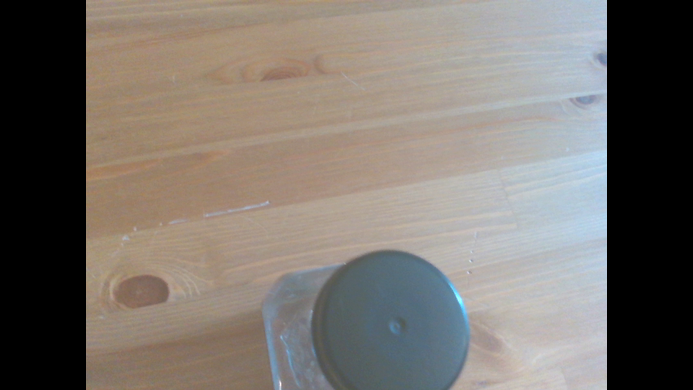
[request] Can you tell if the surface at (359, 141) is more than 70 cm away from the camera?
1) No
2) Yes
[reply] 1) No
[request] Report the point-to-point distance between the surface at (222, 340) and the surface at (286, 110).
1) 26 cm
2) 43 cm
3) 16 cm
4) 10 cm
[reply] 3) 16 cm
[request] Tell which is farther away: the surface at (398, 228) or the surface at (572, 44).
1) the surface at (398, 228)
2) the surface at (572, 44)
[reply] 2) the surface at (572, 44)
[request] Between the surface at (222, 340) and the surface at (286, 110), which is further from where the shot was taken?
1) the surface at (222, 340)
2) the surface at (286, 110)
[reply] 2) the surface at (286, 110)
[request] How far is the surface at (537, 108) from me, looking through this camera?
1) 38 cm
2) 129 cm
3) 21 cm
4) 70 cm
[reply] 1) 38 cm
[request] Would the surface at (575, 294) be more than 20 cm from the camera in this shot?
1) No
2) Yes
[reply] 2) Yes
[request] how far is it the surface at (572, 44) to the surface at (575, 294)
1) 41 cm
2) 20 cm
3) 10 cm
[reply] 2) 20 cm
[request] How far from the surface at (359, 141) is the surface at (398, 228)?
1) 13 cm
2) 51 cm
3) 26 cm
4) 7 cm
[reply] 4) 7 cm
